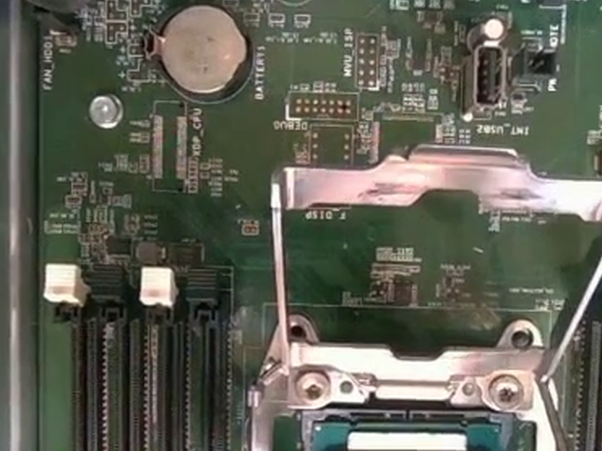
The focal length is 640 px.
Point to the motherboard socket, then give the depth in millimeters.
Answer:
(398, 365), 151 millimeters

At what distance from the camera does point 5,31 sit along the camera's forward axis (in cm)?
15.5

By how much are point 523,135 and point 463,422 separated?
7.3 centimetres

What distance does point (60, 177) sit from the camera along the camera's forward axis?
6.46 inches

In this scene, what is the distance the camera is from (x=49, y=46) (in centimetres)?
16.4

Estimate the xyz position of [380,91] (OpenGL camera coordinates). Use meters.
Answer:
(0.020, 0.033, -0.159)

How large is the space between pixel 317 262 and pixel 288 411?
0.038 metres

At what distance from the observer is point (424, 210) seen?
158 mm

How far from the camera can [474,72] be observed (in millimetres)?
146

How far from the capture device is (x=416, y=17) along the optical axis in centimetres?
15.9

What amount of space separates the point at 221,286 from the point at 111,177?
0.038 m

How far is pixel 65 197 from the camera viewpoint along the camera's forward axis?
0.538 feet

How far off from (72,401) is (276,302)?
5.5 cm

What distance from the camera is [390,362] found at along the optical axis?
0.150 meters

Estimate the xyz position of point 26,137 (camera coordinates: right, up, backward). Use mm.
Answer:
(-65, 21, -162)
